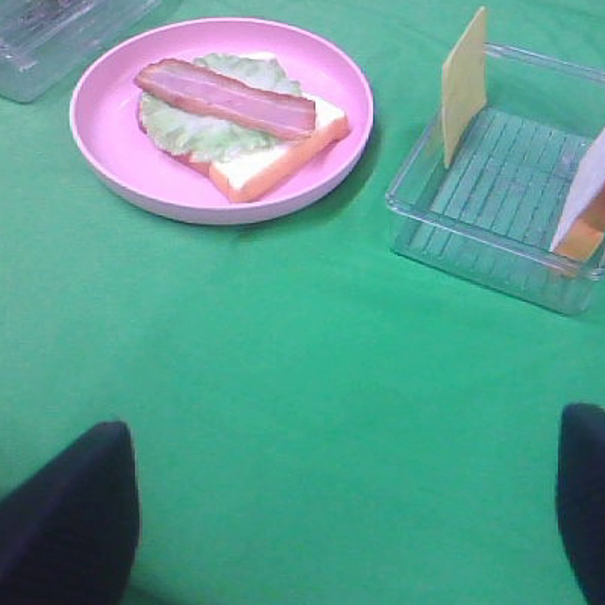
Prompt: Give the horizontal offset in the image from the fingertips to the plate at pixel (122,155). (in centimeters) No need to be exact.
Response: left by 14

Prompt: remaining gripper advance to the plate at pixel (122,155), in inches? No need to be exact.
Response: 16

